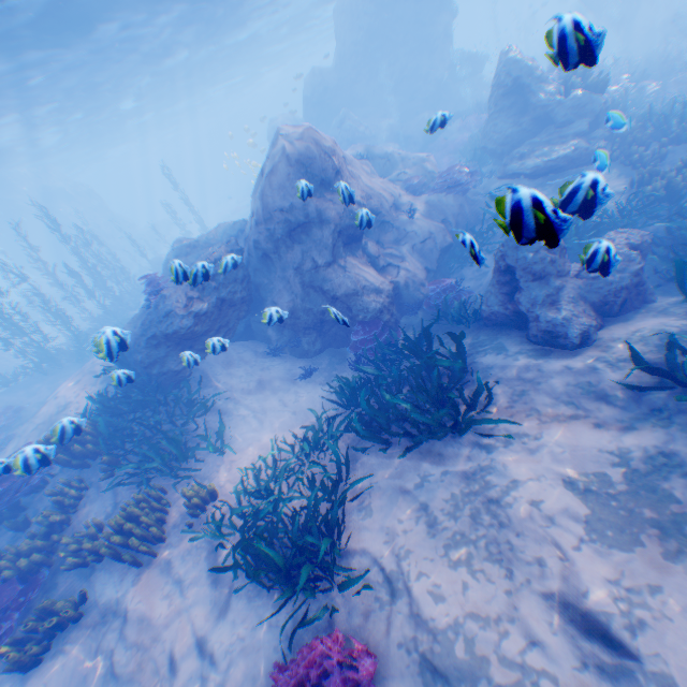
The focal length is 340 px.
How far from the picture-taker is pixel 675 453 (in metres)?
4.41

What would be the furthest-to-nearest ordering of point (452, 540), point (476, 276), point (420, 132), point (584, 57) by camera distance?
point (420, 132) → point (476, 276) → point (452, 540) → point (584, 57)

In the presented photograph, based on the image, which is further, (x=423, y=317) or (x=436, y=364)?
(x=423, y=317)

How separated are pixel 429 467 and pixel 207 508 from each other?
16.1ft

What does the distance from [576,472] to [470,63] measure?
112 feet

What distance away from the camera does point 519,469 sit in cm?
517

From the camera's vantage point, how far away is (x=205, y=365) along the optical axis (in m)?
10.8

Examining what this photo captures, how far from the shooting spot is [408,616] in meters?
4.39

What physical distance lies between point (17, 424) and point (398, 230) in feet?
61.1

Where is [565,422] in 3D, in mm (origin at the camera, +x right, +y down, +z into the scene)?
(3552, 1264, 5504)

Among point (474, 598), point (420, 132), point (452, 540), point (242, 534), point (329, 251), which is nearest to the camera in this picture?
point (474, 598)

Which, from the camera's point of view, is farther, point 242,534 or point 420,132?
point 420,132

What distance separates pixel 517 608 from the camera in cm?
390

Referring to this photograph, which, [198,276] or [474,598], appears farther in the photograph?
[198,276]

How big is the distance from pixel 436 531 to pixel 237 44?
126ft

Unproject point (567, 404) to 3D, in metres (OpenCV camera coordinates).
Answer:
(3.74, 1.01, 5.74)

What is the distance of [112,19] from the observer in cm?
1627

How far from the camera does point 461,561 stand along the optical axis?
4.51 meters

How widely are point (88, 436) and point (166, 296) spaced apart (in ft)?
13.3

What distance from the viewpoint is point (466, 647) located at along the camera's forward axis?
3.84 meters

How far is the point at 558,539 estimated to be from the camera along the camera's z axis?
4.25m

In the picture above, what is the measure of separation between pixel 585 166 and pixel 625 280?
23.7 ft

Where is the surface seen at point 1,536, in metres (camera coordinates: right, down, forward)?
(-8.34, 4.70, 8.38)
